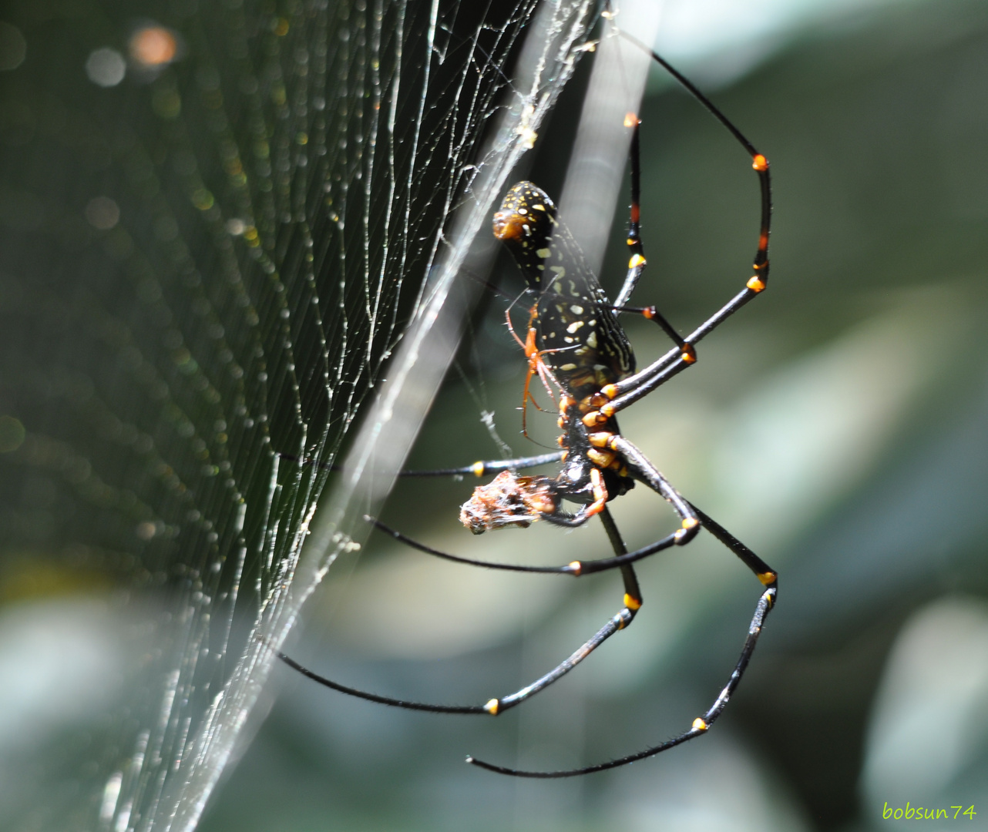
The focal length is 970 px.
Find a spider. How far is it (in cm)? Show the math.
Position in the image: (593, 430)
Opposite edges: (551, 773), (634, 38)
Span in pixels = √((634 − 551)² + (773 − 38)²) = 740 px
Actual span ≈ 14.0 cm
Distance = focal length × actual span ÷ span in pixels = 970 × 14.0 ÷ 740 = 18.4 cm
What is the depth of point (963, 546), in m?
0.25
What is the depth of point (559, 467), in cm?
20.1
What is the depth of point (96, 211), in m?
0.13
